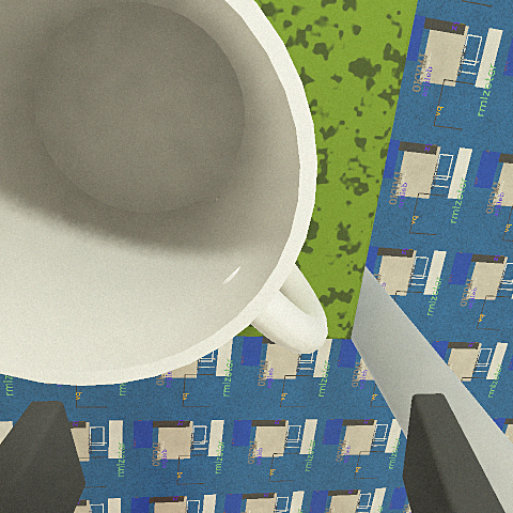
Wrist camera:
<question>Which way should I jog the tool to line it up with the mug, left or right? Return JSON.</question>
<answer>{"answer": "left"}</answer>
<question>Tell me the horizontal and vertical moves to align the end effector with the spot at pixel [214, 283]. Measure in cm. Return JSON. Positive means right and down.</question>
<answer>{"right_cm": -0.7, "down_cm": -2.2}</answer>
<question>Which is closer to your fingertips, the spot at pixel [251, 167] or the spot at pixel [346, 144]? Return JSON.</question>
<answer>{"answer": "spot at pixel [251, 167]"}</answer>
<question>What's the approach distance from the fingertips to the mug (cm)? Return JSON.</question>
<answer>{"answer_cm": 10.3}</answer>
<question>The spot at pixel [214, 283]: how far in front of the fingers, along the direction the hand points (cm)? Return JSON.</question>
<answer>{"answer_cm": 2.6}</answer>
